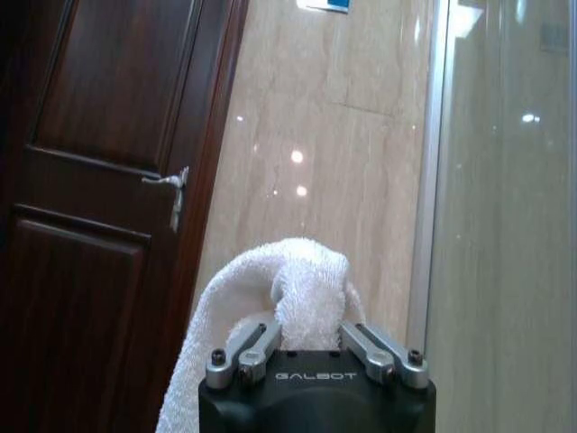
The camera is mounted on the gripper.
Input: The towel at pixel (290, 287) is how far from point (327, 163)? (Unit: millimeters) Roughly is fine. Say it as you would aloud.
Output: five hundred ninety millimetres
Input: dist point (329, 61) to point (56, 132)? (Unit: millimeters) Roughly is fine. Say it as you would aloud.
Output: eight hundred forty-seven millimetres
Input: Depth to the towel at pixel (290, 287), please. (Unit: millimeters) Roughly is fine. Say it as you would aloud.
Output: one hundred ninety-one millimetres
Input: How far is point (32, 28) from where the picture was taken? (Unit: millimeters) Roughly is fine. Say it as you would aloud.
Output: nine hundred forty-six millimetres
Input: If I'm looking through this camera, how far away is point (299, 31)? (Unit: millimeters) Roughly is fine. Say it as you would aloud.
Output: eight hundred eighteen millimetres
